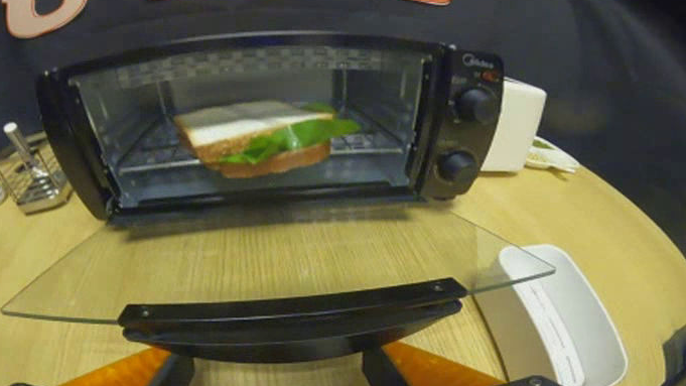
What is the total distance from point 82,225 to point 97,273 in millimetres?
93

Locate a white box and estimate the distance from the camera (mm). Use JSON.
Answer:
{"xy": [515, 123], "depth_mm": 375}

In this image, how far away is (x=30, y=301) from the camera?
17.5 cm

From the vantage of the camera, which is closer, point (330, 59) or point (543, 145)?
point (330, 59)

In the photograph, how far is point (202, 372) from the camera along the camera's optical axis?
0.164 meters

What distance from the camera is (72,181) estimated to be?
21.0 cm

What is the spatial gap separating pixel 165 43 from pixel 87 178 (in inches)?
5.58

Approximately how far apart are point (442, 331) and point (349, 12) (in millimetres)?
665

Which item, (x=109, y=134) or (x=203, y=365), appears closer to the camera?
(x=203, y=365)

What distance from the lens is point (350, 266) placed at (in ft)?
0.853

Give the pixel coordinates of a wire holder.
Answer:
(32, 173)

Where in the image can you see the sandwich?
(268, 138)

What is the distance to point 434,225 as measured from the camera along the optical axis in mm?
314

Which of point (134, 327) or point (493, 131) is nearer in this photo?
point (134, 327)

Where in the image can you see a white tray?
(565, 325)

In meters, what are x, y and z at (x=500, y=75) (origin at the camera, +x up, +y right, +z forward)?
(0.111, 0.132, 0.231)

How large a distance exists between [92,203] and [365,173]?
0.251 meters

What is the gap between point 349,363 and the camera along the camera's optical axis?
0.185 metres

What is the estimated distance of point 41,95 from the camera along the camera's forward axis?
15.3cm

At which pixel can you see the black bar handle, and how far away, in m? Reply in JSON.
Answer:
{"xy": [293, 323], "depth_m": 0.102}

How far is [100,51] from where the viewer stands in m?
0.501

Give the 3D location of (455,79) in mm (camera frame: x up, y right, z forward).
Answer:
(101, 90, 230)
